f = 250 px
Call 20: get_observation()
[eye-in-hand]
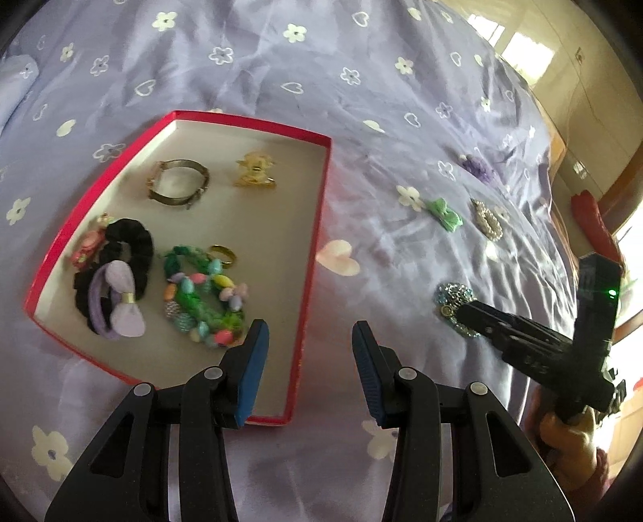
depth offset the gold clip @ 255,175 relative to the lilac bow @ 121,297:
9.4 cm
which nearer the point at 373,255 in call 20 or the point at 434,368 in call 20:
The point at 434,368 in call 20
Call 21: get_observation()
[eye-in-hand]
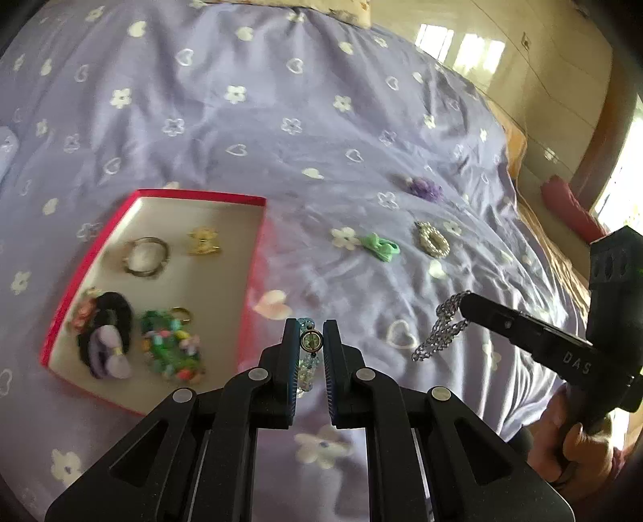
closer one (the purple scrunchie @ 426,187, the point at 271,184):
The point at 271,184
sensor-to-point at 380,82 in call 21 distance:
46.1 cm
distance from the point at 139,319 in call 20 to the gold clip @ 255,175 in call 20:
15.6 cm
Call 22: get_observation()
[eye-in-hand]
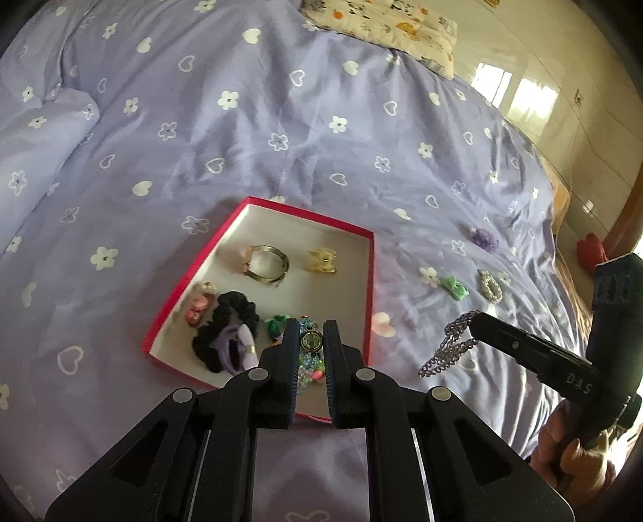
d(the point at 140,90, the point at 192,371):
55.7 cm
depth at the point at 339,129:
48.7 cm
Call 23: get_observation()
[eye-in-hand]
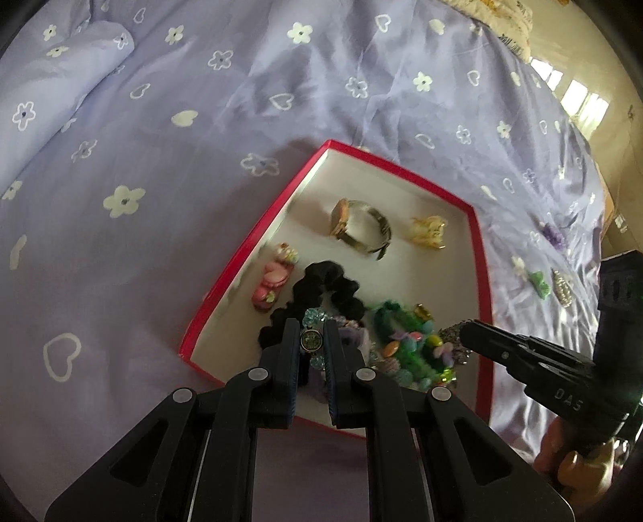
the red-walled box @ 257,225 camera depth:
17.6 cm
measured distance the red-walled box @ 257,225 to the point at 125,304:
11.4 cm
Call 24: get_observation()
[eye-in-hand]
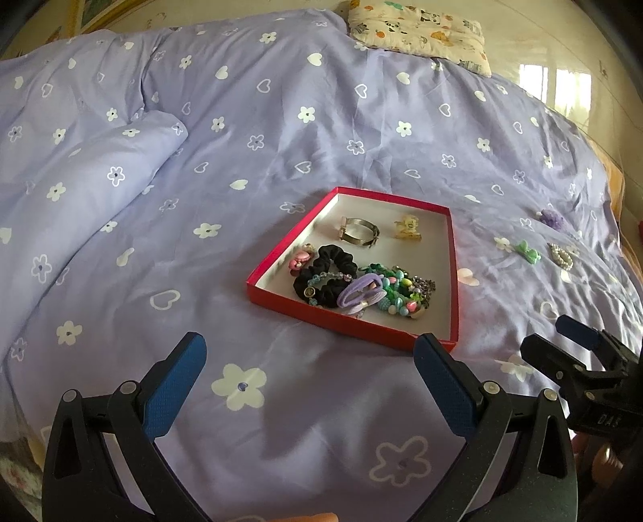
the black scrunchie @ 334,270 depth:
29.6 cm
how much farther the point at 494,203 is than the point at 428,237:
7.6 cm
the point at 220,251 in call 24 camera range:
32.3 cm
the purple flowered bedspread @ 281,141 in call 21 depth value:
45.0 cm
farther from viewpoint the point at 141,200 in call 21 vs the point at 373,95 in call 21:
The point at 373,95 in call 21
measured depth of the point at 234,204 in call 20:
21.4 cm
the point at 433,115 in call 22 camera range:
49.2 cm
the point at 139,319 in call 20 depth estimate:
12.6 cm
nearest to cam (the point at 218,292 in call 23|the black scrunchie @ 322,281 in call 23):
The point at 218,292 in call 23
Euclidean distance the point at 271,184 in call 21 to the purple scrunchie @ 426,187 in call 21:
31.3 cm
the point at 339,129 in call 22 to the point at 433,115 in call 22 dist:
26.1 cm
